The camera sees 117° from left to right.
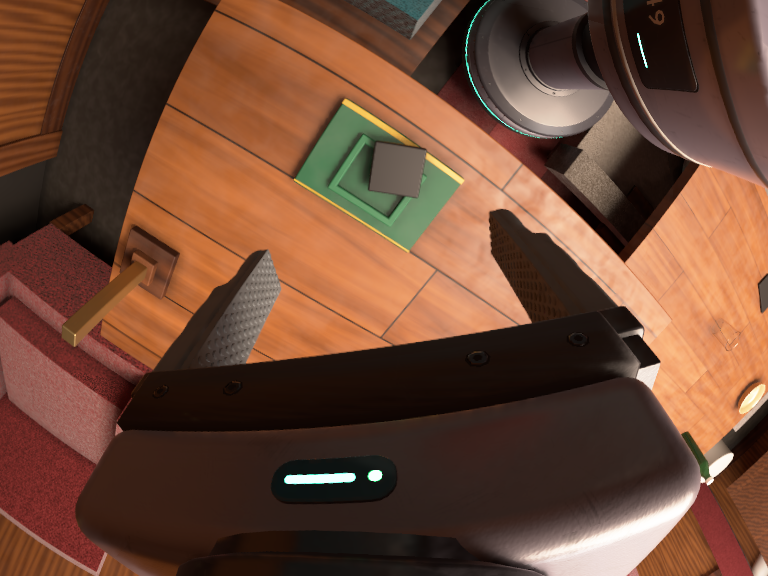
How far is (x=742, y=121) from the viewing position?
184mm

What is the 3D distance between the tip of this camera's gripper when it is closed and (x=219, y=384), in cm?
12.2

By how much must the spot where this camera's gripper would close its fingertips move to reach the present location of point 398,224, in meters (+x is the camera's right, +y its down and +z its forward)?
(0.018, -0.051, 0.219)

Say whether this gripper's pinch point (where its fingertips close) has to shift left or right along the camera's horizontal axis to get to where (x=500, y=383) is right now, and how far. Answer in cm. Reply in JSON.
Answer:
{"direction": "right", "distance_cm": 2.2}

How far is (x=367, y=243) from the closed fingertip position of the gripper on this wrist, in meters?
0.245

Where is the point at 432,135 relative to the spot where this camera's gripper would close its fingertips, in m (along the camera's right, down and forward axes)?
(0.053, -0.141, 0.184)

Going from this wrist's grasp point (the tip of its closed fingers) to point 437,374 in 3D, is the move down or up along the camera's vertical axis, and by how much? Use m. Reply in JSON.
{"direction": "down", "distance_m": 0.034}

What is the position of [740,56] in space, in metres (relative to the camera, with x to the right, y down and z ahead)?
(0.261, -0.170, 0.146)

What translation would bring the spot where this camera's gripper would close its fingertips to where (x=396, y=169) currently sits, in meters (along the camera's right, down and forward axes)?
(0.014, -0.099, 0.173)

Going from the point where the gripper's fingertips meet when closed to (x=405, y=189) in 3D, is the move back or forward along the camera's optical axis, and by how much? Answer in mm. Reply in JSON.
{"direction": "forward", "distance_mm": 183}

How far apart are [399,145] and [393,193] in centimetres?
4.9

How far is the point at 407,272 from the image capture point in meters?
0.444

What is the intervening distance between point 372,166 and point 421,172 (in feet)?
0.160

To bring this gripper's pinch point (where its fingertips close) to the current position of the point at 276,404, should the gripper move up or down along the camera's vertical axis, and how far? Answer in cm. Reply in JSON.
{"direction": "down", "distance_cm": 4.1}

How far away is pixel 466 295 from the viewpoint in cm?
45.9

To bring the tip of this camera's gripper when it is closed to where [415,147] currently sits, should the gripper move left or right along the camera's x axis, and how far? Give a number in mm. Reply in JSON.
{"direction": "right", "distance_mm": 33}

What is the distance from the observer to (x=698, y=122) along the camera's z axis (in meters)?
0.245

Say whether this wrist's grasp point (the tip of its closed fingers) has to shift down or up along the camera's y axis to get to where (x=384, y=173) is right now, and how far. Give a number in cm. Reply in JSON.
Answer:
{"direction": "up", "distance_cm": 9.5}

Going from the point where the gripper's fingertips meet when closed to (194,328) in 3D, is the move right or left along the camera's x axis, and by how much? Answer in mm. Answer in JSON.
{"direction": "left", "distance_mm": 66}

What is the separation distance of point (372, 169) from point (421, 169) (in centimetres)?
4.8
